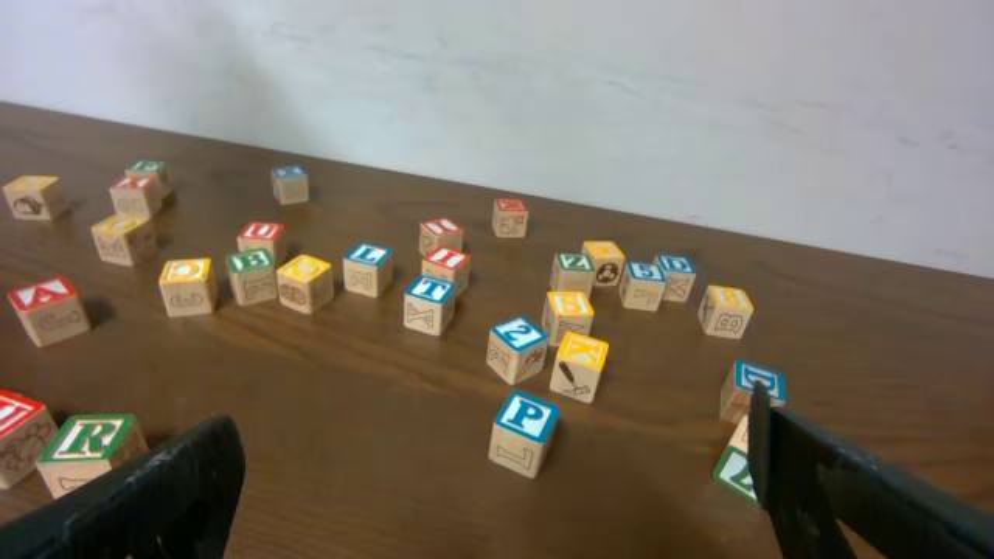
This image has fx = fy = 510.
The blue-lettered cube at (519,340) width?
A: 4.4 cm
B: 19.2 cm
C: 9.2 cm
A
From the camera, how far is the blue-lettered cube at (519,340)?
A: 18.9 cm
B: 33.3 cm
C: 58.6 cm
D: 103.4 cm
B
